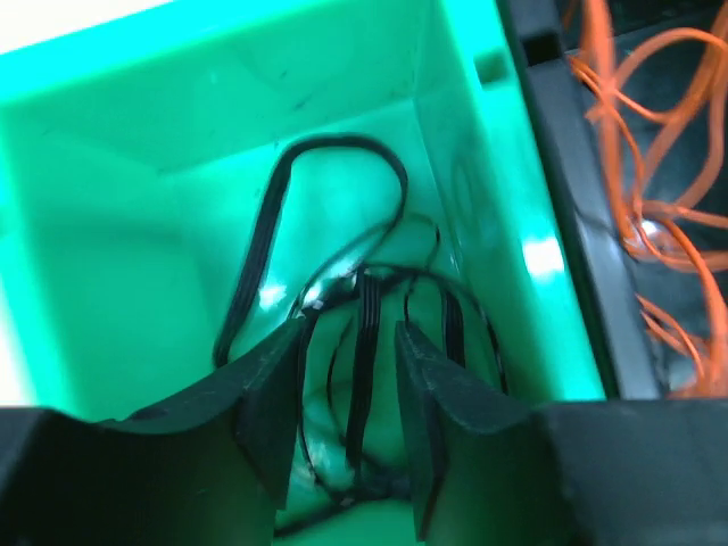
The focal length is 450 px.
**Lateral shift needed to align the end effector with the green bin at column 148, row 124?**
Left: 5.6 cm

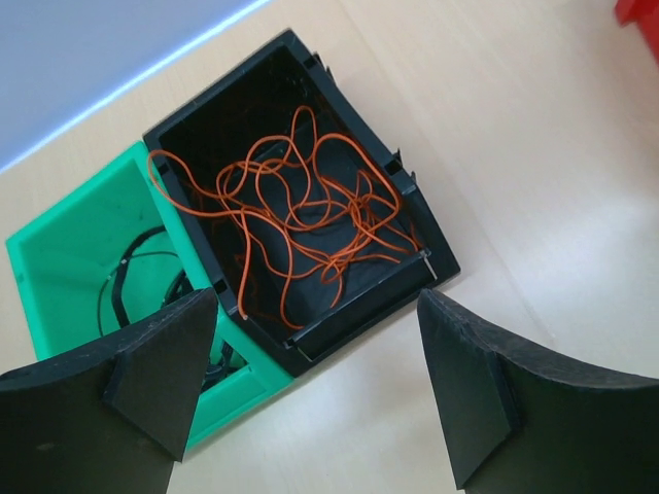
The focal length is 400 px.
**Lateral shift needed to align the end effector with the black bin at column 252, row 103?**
Left: 4.8 cm

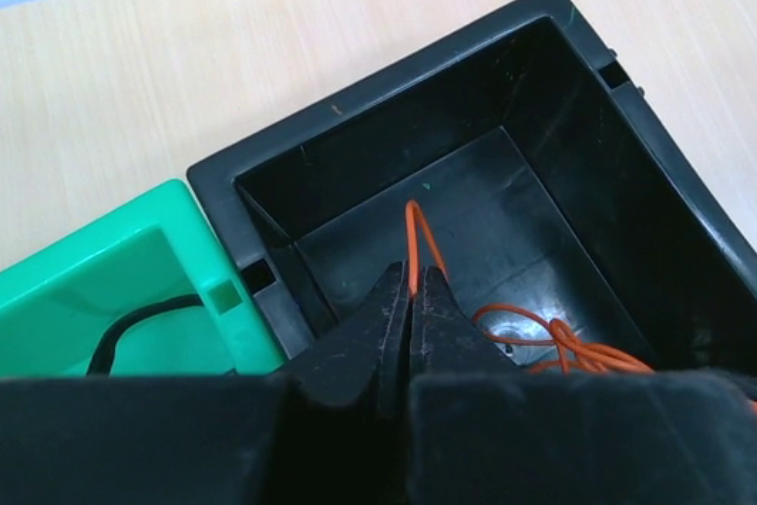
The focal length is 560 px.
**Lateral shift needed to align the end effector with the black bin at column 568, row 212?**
Right: 5.7 cm

